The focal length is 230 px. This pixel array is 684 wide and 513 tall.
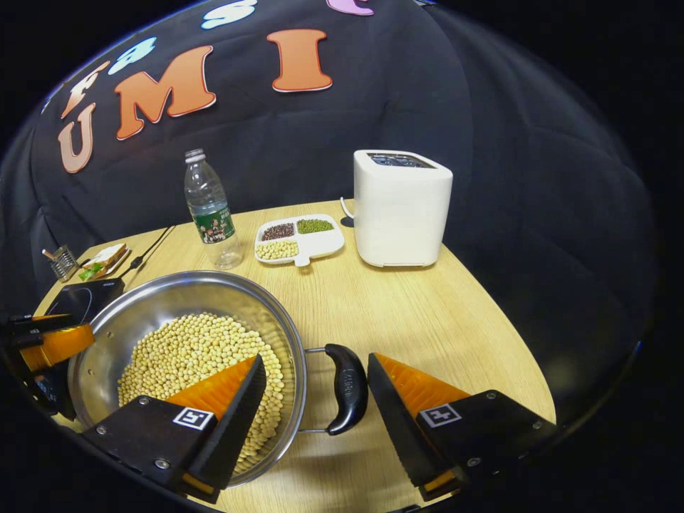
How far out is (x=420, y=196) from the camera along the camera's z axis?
0.823ft

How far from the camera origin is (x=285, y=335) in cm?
16.4

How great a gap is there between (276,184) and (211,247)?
0.339 m

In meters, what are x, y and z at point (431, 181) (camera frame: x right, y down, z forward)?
(0.107, -0.099, 0.239)

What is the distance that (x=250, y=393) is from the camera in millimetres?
96

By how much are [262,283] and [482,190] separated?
26.80 inches

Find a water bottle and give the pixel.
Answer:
(210, 206)

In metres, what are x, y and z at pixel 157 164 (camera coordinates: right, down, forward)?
(-0.506, -0.304, 0.431)

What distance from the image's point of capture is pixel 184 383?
15.0cm

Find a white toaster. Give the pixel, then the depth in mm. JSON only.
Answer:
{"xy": [401, 206], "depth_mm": 261}

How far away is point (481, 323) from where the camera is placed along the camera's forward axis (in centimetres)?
23.2

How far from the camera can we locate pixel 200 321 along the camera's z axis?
220mm

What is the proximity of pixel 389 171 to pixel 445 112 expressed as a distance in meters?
0.515

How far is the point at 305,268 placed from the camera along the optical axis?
0.330 m

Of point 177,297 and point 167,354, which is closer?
point 167,354

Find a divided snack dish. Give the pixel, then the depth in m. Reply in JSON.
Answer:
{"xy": [301, 239], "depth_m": 0.371}

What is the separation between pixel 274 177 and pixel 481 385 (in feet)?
2.095

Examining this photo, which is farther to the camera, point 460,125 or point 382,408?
point 460,125

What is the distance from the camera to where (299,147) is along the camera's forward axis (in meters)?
0.521

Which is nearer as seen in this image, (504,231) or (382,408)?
(382,408)
